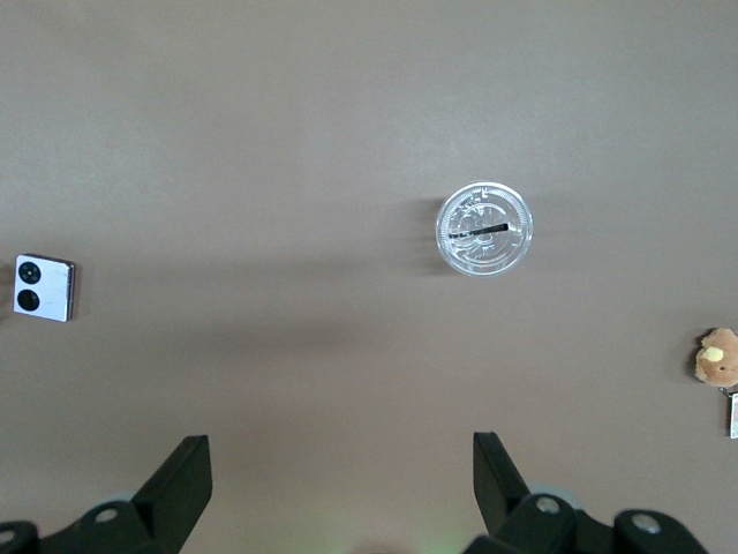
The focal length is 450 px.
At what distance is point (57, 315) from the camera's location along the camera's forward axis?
621 millimetres

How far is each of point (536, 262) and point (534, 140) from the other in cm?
15.8

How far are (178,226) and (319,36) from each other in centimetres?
31.1

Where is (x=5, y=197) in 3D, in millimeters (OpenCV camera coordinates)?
(-508, -112, 612)

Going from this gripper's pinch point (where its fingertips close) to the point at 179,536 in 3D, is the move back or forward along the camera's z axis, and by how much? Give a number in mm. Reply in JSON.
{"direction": "back", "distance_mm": 42}

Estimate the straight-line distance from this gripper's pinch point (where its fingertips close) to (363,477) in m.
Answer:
0.552

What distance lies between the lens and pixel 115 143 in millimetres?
592

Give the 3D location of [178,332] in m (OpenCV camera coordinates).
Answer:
(-0.277, 0.077, 0.636)

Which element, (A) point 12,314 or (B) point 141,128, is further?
(A) point 12,314

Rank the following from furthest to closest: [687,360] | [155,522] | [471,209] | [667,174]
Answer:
[687,360] → [667,174] → [471,209] → [155,522]

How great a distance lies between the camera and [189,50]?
566 mm

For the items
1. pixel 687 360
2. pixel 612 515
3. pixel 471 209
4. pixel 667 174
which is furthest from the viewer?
pixel 612 515

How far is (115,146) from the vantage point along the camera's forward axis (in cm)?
59.2

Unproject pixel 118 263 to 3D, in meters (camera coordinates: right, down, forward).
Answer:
(-0.356, -0.021, 0.622)

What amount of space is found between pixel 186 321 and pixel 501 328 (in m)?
0.442

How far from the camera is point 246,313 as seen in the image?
2.053 feet

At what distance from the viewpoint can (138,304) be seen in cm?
63.1

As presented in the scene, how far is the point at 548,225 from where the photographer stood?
58.4 cm

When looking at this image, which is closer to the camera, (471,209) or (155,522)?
(155,522)

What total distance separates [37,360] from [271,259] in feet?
1.279

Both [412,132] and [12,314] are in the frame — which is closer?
[412,132]

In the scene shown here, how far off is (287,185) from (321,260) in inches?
4.28

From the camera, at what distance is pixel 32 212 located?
0.614 meters

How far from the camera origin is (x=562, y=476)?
25.52 inches

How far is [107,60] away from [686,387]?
0.894 m

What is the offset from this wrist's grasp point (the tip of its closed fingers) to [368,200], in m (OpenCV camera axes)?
(0.006, -0.163, 0.426)

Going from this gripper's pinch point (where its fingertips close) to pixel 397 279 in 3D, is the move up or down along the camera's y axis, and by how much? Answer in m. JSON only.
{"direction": "up", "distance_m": 0.058}
